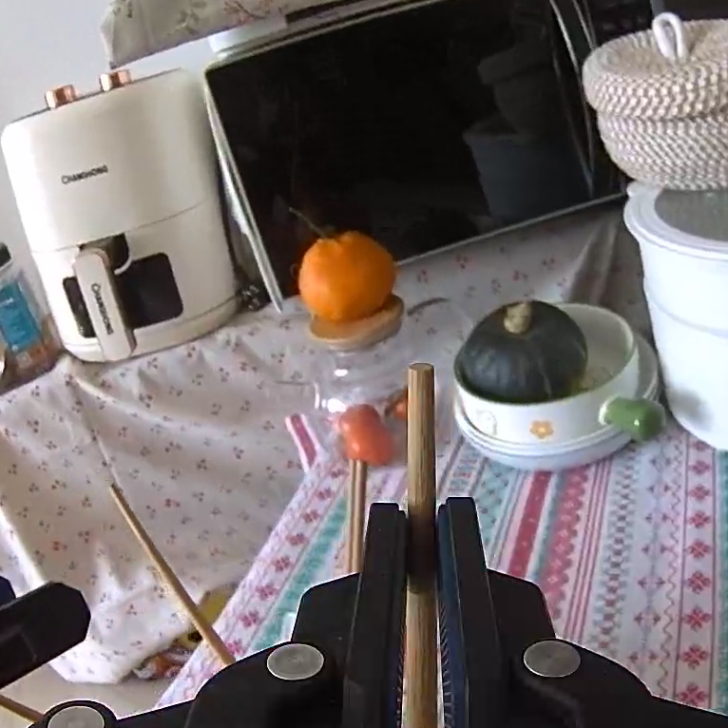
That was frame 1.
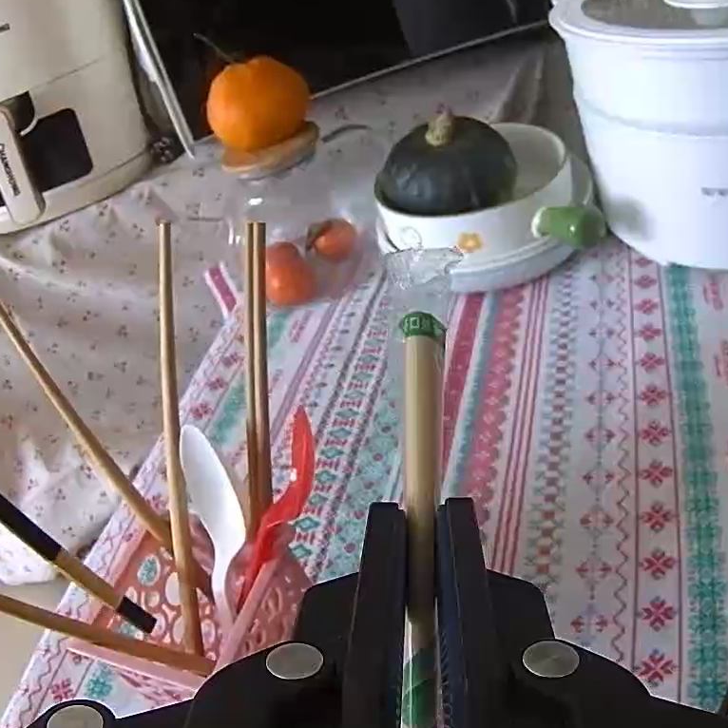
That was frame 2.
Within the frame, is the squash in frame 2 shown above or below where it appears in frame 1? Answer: above
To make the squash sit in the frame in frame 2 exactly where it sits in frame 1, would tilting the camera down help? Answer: no
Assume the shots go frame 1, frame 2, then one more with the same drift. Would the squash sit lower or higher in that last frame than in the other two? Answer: higher
